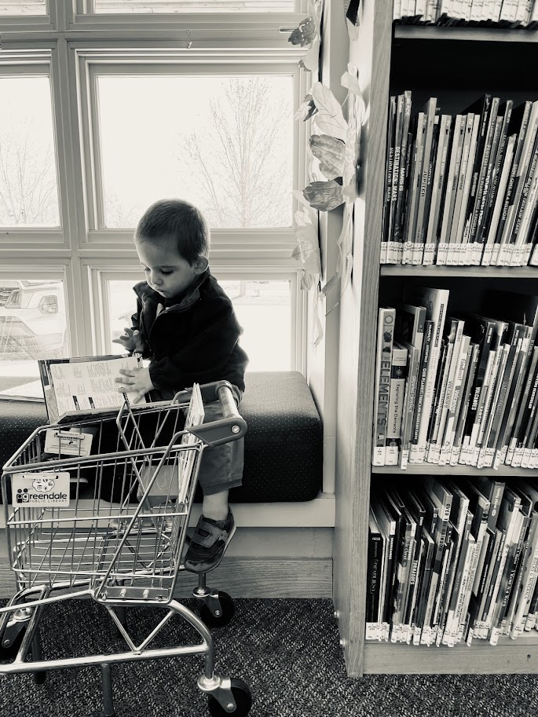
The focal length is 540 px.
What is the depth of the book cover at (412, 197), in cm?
118.0
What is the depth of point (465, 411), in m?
1.272
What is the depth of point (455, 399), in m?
1.268
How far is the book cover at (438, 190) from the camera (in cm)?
118.4
